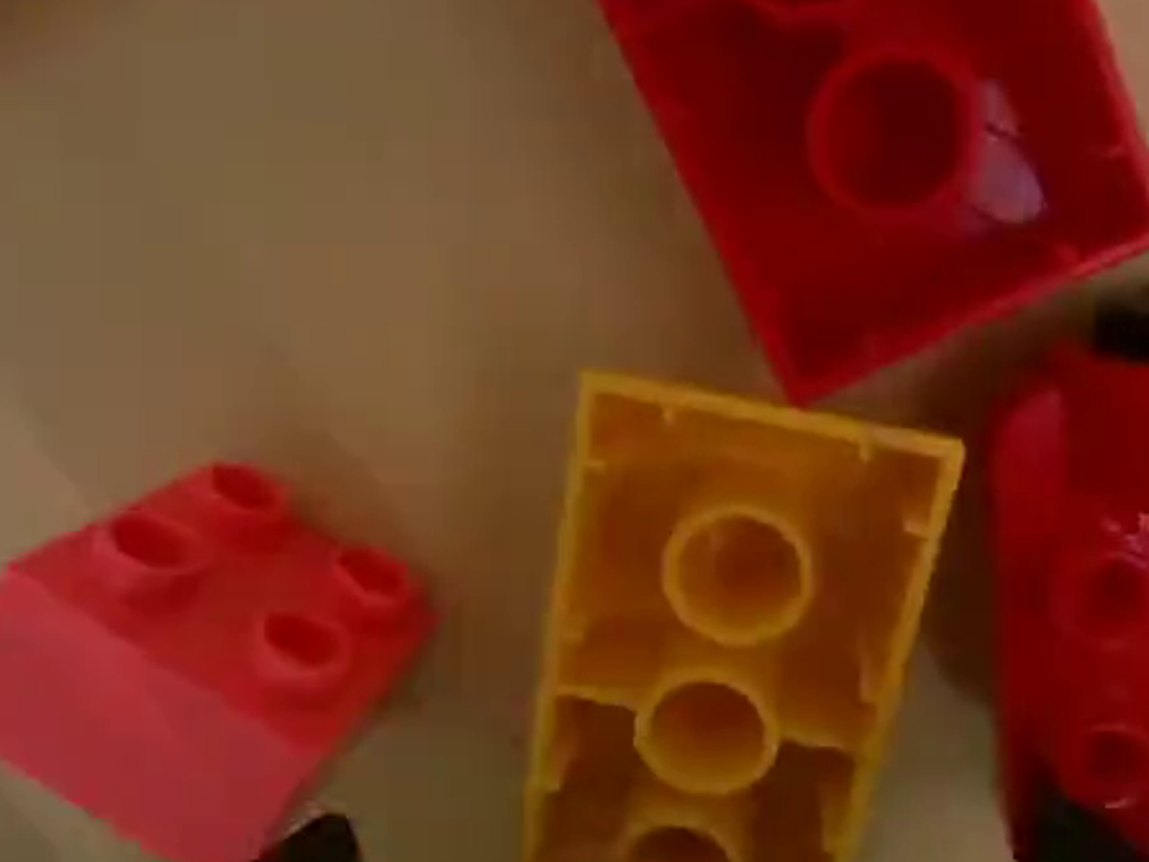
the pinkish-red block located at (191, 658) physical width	1.3 in
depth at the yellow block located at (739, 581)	3.6 in
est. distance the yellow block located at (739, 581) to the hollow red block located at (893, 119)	1.6 in
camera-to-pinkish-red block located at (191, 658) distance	3.5 in
